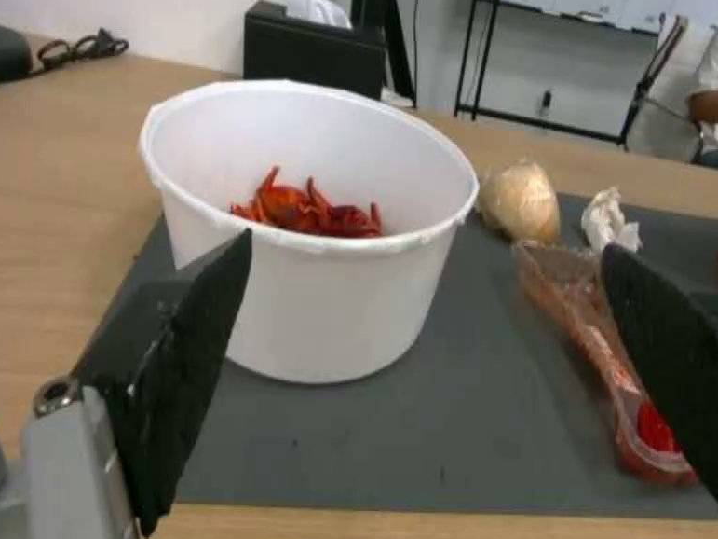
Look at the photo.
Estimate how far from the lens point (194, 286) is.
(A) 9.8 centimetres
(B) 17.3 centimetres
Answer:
A
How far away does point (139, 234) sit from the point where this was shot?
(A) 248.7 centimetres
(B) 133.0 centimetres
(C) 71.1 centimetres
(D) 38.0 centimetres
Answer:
D
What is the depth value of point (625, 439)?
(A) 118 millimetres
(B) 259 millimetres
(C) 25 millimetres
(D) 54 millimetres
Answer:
B
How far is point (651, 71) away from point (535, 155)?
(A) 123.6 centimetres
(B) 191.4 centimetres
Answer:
B
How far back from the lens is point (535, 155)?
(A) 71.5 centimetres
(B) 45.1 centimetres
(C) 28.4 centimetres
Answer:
A
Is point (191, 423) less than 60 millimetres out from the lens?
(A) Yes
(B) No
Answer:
B
